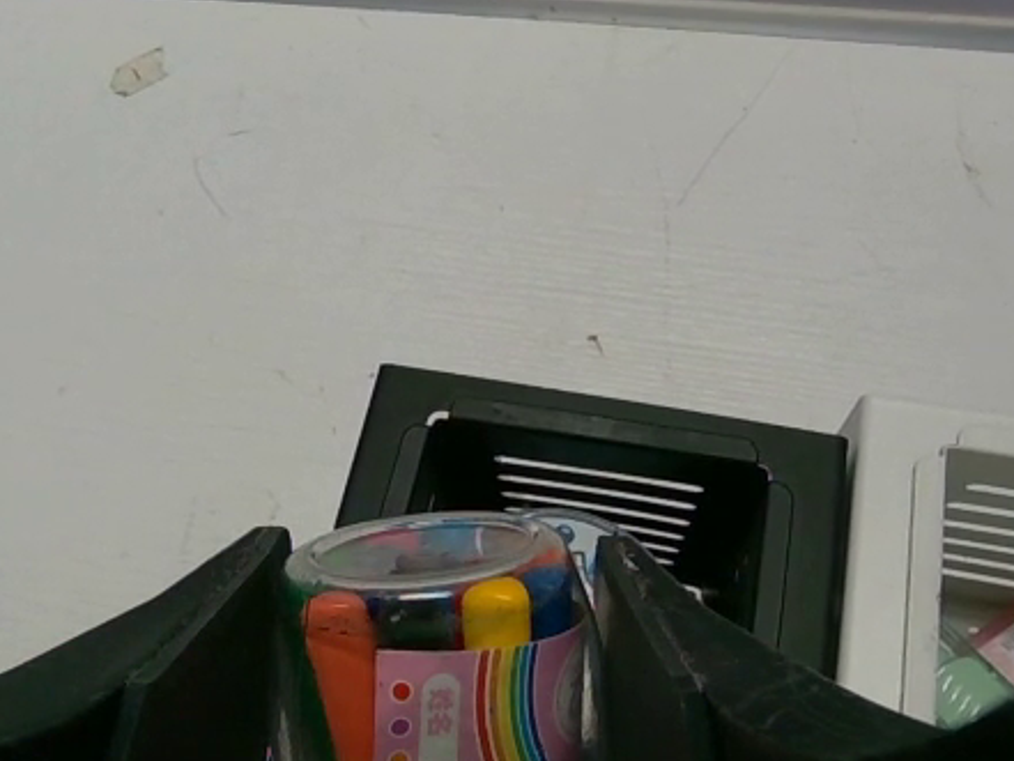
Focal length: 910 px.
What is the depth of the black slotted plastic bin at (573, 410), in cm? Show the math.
Physical size ≈ 10.8 cm
Edges: (363, 421), (845, 558)
Size in pixels = sqrt((845 - 363)^2 + (558 - 421)^2) = 501 px
Depth = focal length * physical size / size in pixels = 910 * 10.8 / 501 = 19.6 cm
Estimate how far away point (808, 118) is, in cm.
38.7
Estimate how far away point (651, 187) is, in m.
0.381
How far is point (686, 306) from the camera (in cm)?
35.8
